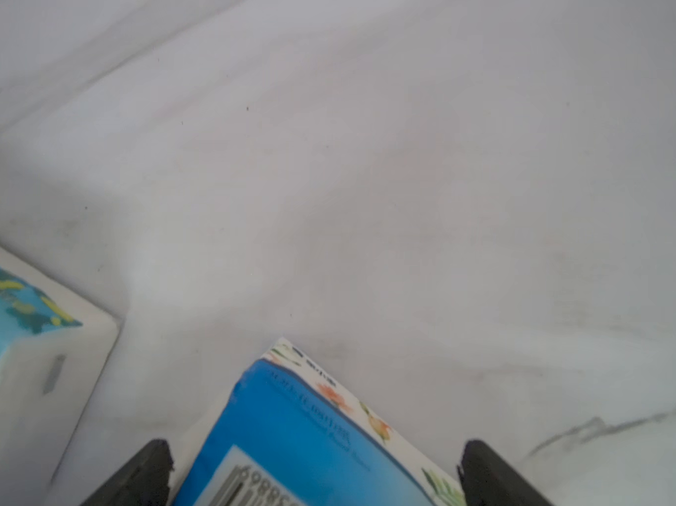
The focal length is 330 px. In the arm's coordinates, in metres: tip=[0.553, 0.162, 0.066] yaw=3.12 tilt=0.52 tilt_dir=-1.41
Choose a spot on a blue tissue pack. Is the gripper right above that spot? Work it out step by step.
Blue tissue pack: at (314, 502)
Where the gripper would land: (316, 463)
Gap right in the picture: about 0.001 m
Gap up in the picture: about -0.001 m
Picture right, in the arm's axes = (cos(yaw), sin(yaw)) = (cos(3.12), sin(3.12)) = (-1.000, 0.022)
Picture up, in the arm's axes = (-sin(yaw), cos(yaw)) = (-0.022, -1.000)
Move = gap right * picture right + gap up * picture up = 0.001 * (-1.000, 0.022) + (-0.001) * (-0.022, -1.000) = (-0.001, 0.001) m
Goal = tip + move = (0.553, 0.162) + (-0.001, 0.001) = (0.552, 0.163) m
Length of the move = sqrt((-0.001)^2 + 0.001^2) = 0.001 m
Lined up (within 0.02 m)? 0.001 < 0.02, so yes
